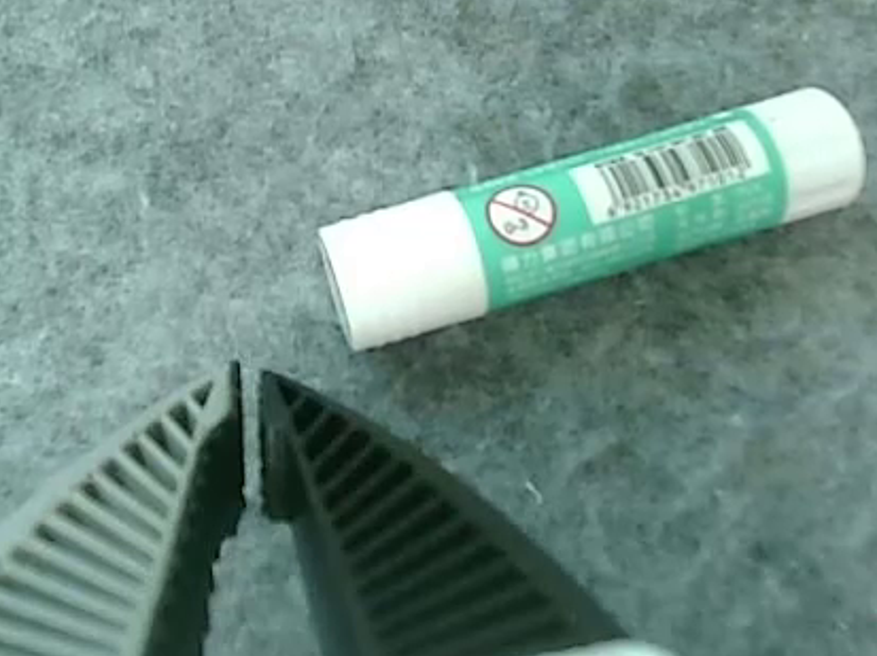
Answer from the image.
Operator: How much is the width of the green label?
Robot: 1.8 centimeters
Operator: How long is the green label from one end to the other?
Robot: 4.6 centimeters
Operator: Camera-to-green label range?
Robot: 13.9 centimeters
